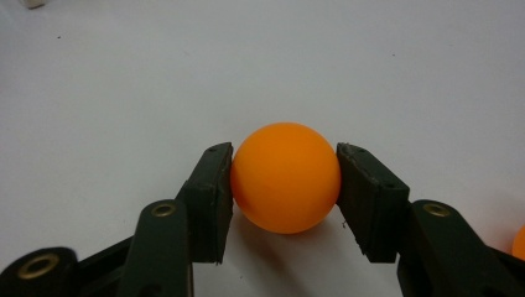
Input: I'm about to grab the orange ball at 285,165. How wide is it, in cm? Format: JSON
Output: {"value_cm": 3.2}
Input: In this picture, how far from the camera is the orange ball at 285,165, in cm? Format: JSON
Output: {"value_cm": 7.0}
